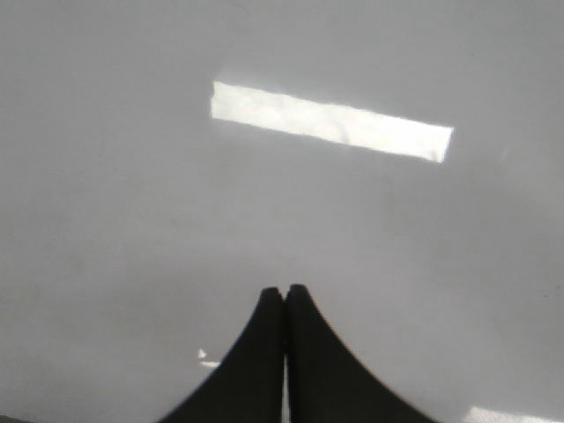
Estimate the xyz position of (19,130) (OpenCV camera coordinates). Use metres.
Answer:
(-0.126, -0.034, 0.207)

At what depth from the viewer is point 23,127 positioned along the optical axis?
20.8 centimetres

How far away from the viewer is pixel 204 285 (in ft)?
0.638

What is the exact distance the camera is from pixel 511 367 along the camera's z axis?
0.193 m

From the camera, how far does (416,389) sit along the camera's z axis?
0.188 meters

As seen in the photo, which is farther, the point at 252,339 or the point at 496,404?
the point at 496,404

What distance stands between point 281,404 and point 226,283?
0.129 meters

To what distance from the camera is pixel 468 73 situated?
230 millimetres

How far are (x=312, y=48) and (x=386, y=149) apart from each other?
0.067 metres

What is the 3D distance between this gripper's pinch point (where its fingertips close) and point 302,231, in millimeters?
89

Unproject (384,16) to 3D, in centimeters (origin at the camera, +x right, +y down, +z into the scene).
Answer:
(5.4, -10.2, 23.7)

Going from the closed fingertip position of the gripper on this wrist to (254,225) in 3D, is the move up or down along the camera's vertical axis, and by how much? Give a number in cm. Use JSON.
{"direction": "up", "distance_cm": 2.1}

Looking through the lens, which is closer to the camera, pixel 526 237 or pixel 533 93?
pixel 526 237

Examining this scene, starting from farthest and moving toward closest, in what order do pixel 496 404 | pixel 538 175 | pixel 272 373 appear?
pixel 538 175
pixel 496 404
pixel 272 373

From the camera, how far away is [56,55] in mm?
219

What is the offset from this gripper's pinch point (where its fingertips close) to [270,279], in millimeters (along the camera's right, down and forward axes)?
(-8, 4, 80)

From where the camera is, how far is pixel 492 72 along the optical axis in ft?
0.758

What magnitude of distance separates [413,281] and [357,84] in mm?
104

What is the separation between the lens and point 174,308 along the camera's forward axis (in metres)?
0.191

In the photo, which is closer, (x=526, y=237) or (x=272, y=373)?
(x=272, y=373)

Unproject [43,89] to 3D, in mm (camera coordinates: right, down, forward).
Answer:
(-119, -55, 214)

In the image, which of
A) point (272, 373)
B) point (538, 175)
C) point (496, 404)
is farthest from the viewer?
point (538, 175)

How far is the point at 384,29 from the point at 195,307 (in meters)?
0.174

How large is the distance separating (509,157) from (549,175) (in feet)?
0.069

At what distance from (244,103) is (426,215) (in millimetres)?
106

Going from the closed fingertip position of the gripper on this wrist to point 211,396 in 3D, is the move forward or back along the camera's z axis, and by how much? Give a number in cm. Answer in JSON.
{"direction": "back", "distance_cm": 4.8}

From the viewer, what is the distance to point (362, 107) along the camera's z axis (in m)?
0.222
